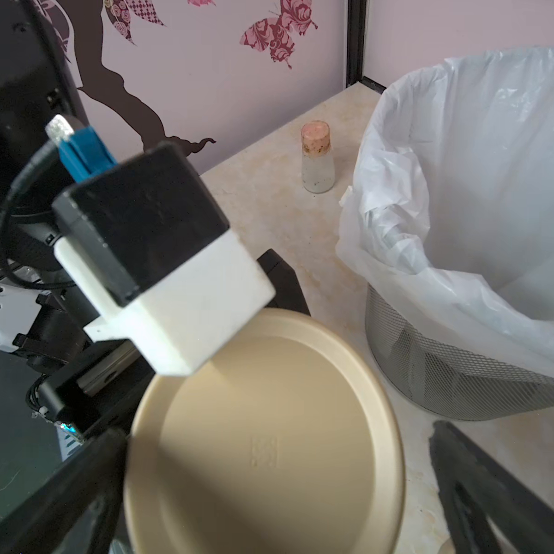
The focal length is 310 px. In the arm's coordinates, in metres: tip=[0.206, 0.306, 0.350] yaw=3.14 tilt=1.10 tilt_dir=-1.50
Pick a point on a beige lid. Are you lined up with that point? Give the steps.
Beige lid: pixel (263, 479)
Going straight down, the gripper lands at: (281, 443)
Gap right in the image ≈ -0.005 m
Gap up in the image ≈ -0.008 m
Image right, in the arm's axes = (cos(yaw), sin(yaw)) = (cos(3.14), sin(3.14)) = (-1.000, 0.002)
Image up, in the arm's axes = (-sin(yaw), cos(yaw)) = (-0.002, -1.000)
Move = gap right × image right + gap up × image up = -0.005 × (-1.000, 0.002) + (-0.008) × (-0.002, -1.000) = (0.005, 0.008) m
Target = tip + move = (0.206, 0.306) + (0.005, 0.008) = (0.211, 0.314) m
Length of the move = √(0.005² + 0.008²) = 0.009 m
Lined up (within 0.02 m)? 0.009 < 0.02, so yes
